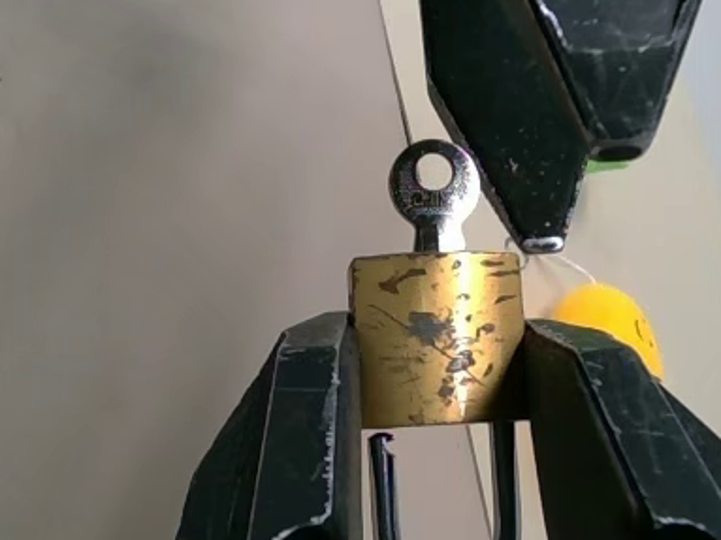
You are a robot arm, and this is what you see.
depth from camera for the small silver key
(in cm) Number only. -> 10.8
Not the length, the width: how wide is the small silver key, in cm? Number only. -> 1.3
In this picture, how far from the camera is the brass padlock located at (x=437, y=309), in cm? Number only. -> 10.2
